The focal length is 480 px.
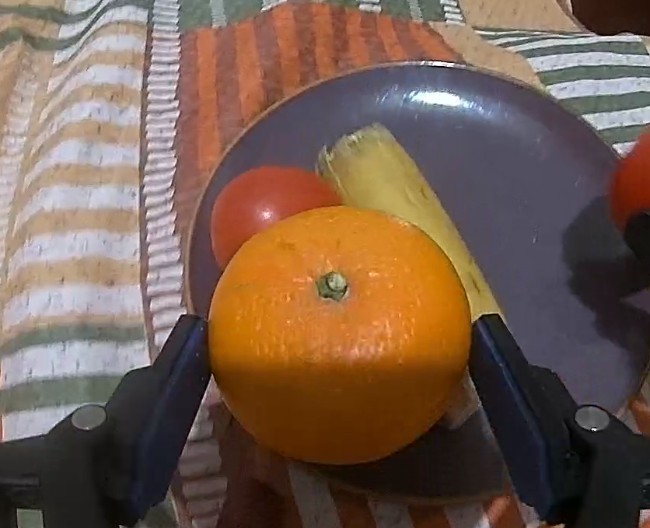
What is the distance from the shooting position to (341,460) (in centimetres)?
10.9

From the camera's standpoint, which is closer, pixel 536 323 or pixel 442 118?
pixel 536 323

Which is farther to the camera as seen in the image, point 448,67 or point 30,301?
point 448,67

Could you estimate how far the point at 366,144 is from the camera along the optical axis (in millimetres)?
176

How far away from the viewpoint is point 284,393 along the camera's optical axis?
9.9 centimetres

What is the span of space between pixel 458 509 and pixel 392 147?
0.443 ft

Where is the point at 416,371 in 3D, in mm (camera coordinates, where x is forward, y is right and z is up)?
(101, 20, -24)

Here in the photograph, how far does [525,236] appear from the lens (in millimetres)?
192

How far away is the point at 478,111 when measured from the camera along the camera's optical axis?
211 mm

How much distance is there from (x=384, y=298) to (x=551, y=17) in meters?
0.355

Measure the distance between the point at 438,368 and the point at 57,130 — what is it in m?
0.207

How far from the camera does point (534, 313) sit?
0.577 feet

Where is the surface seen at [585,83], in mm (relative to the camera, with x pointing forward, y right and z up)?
(241, 157, 104)

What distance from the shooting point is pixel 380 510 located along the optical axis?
15.1cm

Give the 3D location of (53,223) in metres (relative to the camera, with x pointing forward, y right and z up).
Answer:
(0.183, -0.118, 0.014)

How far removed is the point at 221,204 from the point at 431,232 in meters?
0.071

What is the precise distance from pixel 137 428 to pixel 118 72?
0.680ft

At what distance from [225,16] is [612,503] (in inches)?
11.47

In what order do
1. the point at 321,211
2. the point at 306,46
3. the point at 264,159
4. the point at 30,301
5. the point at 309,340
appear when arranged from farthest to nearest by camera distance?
the point at 306,46 > the point at 264,159 > the point at 30,301 > the point at 321,211 > the point at 309,340

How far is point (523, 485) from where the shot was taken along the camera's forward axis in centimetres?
7.6

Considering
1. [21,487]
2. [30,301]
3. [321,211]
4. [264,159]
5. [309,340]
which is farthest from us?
[264,159]

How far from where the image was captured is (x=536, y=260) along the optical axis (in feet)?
0.611

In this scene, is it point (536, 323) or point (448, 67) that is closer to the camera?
point (536, 323)
